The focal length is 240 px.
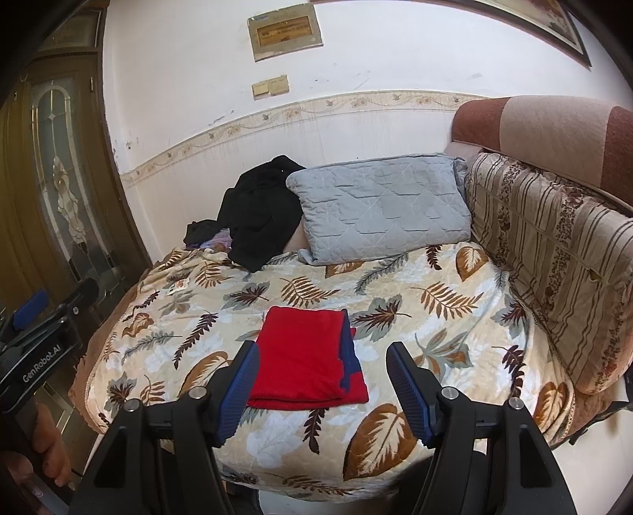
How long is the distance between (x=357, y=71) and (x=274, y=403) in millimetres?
1209

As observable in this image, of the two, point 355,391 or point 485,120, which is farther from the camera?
point 485,120

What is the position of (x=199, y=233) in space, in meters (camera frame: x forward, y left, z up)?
(1.112, 0.616, 0.228)

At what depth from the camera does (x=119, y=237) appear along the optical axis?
3.490 feet

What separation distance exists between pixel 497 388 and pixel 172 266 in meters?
1.16

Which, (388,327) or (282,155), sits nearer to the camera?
(388,327)

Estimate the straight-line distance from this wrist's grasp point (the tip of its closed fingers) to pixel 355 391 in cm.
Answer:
28.7

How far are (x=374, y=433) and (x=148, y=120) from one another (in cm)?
165.6

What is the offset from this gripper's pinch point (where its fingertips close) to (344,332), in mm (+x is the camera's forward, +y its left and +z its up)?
(334, -43, -65)

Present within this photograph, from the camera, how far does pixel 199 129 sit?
37.46 inches

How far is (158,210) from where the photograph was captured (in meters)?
1.21

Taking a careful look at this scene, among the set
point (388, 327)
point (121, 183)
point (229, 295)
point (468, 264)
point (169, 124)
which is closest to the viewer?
point (388, 327)

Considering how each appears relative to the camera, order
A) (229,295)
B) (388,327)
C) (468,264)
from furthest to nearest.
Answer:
(229,295)
(468,264)
(388,327)

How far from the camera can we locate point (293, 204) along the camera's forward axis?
87.0 centimetres

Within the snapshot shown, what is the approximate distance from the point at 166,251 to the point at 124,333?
3.038 feet

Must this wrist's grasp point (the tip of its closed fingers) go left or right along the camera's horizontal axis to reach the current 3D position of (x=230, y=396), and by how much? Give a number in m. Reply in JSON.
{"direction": "left", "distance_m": 0.036}

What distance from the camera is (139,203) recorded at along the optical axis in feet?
3.83

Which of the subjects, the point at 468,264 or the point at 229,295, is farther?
the point at 229,295

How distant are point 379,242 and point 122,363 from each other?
0.85 meters

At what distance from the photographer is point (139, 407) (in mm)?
62

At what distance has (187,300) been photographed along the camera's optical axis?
2.403ft

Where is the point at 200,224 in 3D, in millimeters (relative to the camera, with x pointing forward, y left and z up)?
(1180, 650, 292)

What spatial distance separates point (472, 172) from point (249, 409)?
2.954 ft

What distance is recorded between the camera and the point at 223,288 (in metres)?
0.77

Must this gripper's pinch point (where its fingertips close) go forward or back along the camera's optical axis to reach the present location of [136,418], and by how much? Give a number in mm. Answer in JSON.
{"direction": "back", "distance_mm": 73}

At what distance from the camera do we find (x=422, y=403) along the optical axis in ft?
0.24

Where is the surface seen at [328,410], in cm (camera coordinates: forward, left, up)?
(37.4, -1.2, -22.2)
